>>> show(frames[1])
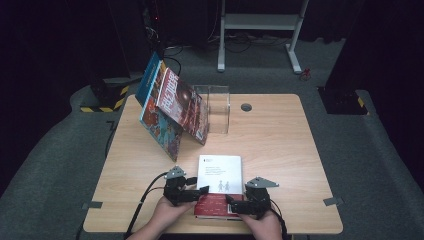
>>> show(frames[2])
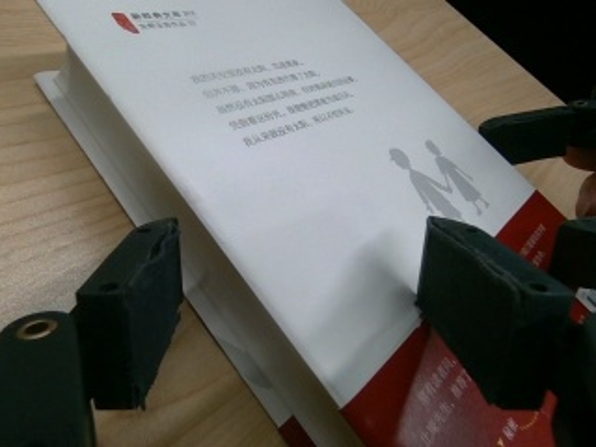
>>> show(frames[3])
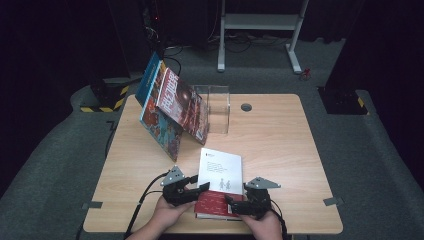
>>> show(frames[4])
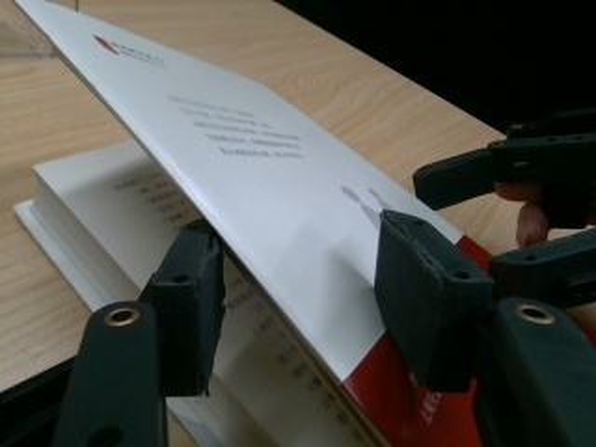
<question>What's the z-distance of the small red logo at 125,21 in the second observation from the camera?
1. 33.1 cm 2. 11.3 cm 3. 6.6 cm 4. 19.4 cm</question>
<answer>2</answer>
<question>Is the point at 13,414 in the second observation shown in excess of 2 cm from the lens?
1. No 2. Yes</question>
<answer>2</answer>
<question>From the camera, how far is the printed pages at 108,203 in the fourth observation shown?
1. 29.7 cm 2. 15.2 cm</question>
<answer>2</answer>
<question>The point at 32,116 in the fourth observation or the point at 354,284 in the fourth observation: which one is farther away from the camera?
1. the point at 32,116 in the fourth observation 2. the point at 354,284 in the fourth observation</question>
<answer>1</answer>
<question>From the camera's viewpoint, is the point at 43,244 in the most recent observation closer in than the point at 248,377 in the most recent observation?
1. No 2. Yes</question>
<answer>1</answer>
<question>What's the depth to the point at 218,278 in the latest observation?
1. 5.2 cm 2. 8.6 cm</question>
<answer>2</answer>
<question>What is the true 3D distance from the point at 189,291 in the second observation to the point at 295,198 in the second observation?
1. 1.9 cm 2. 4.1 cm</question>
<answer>2</answer>
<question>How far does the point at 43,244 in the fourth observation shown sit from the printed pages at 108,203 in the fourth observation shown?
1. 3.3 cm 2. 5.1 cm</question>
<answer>1</answer>
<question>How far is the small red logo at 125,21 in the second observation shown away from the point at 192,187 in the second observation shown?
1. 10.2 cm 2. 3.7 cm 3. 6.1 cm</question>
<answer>3</answer>
